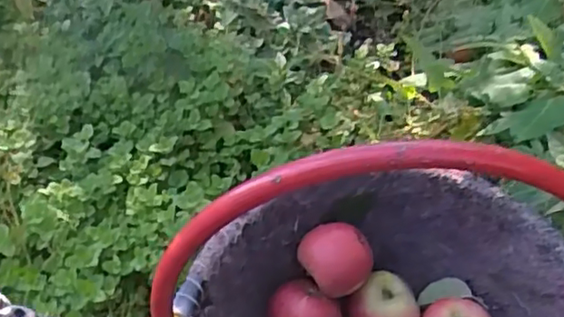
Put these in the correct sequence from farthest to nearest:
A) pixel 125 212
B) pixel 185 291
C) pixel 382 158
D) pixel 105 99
pixel 105 99 → pixel 125 212 → pixel 185 291 → pixel 382 158

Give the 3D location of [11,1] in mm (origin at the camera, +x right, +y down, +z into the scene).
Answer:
(-455, -264, 1091)

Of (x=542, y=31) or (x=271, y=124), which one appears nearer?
(x=542, y=31)

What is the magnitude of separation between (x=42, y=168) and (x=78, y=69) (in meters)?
0.196

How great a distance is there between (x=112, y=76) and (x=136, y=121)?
0.106 meters

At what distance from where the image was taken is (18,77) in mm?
928

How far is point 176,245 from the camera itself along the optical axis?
0.480m

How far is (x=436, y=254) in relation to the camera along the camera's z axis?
724mm

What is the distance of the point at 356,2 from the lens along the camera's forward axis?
1123 millimetres

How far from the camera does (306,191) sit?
2.215ft

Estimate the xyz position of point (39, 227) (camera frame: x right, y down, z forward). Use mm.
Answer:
(-287, 82, 756)

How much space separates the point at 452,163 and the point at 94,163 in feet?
1.794

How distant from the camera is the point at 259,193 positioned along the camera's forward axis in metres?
0.438

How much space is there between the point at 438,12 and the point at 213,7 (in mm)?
381

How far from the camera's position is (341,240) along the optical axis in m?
0.680

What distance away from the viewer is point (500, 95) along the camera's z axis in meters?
0.644

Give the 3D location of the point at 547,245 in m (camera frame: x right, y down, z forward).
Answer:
(0.247, 0.081, 0.595)

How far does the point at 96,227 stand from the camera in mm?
767

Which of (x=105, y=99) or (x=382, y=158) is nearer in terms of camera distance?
(x=382, y=158)

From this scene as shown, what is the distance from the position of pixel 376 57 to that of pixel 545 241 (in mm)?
470

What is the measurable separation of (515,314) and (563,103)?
233 mm

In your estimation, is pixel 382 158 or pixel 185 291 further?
pixel 185 291

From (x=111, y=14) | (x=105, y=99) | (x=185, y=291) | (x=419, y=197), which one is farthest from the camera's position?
(x=111, y=14)
